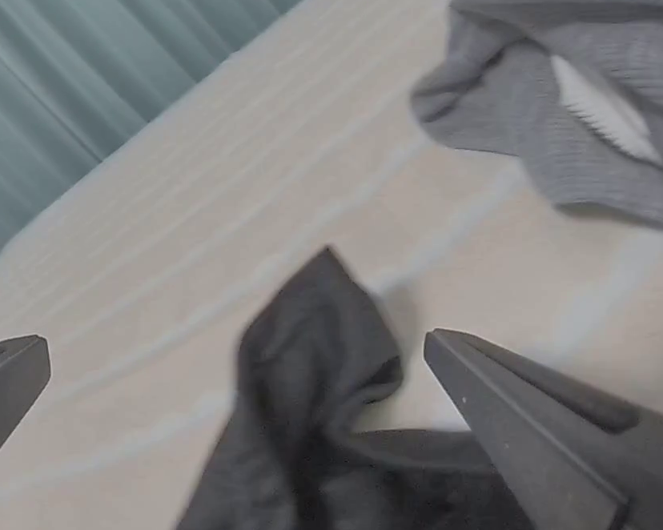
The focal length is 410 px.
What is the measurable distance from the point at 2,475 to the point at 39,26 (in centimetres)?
125.8

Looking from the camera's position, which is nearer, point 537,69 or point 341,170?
point 537,69

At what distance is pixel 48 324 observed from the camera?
1.372ft

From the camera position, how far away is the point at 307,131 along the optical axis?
0.369m

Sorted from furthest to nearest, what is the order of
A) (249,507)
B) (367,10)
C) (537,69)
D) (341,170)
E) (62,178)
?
1. (62,178)
2. (367,10)
3. (341,170)
4. (537,69)
5. (249,507)

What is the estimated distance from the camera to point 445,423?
153mm

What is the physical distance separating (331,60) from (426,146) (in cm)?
26.5

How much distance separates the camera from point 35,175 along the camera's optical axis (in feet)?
3.931

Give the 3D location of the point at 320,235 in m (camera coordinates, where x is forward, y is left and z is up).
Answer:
(0.263, 0.006, 0.018)

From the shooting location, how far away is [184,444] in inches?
8.31

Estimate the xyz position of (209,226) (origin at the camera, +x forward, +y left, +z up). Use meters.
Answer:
(0.357, 0.107, 0.031)

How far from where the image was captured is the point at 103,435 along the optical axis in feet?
0.803

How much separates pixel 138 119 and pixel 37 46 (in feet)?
1.363

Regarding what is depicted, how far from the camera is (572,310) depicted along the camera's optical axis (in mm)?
152

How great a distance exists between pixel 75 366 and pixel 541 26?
40.2 centimetres

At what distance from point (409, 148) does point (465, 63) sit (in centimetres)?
6.5

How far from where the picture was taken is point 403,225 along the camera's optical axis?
230mm

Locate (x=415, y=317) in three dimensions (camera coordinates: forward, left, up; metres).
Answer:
(0.191, -0.037, -0.023)

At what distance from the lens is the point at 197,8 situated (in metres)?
1.011

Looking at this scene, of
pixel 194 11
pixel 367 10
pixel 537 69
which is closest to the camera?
pixel 537 69

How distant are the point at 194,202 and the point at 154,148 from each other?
373 mm

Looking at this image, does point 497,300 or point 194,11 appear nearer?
point 497,300
